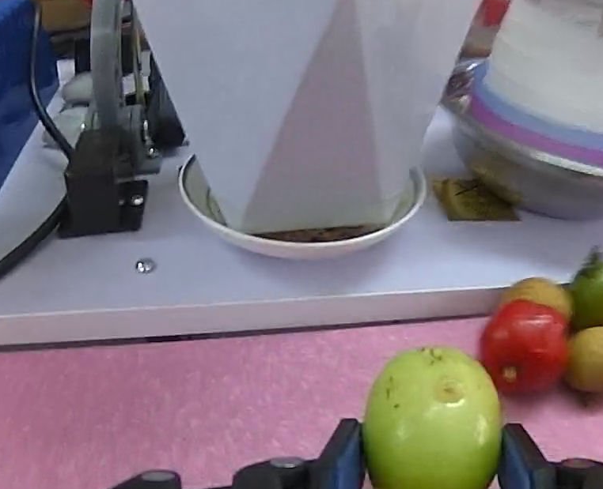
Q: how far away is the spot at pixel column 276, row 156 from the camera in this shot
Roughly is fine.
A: 20 cm
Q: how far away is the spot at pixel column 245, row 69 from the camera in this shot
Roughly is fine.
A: 18 cm
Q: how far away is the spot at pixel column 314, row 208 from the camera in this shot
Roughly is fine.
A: 22 cm
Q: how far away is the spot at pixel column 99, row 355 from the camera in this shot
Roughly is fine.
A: 22 cm
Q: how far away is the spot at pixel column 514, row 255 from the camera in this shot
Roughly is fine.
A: 25 cm
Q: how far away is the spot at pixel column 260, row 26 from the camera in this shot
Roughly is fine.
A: 17 cm
